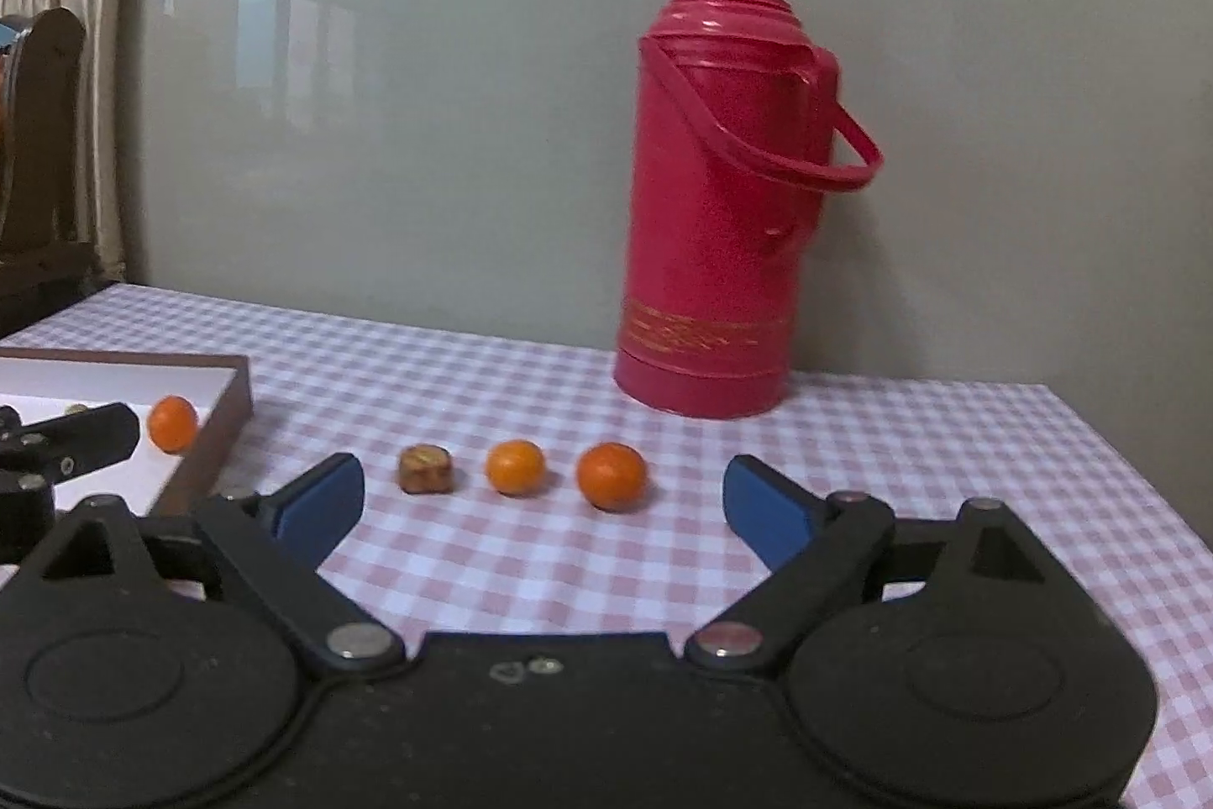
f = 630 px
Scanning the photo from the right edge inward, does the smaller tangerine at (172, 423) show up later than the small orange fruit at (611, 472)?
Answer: yes
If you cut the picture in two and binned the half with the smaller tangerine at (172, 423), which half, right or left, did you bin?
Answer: left
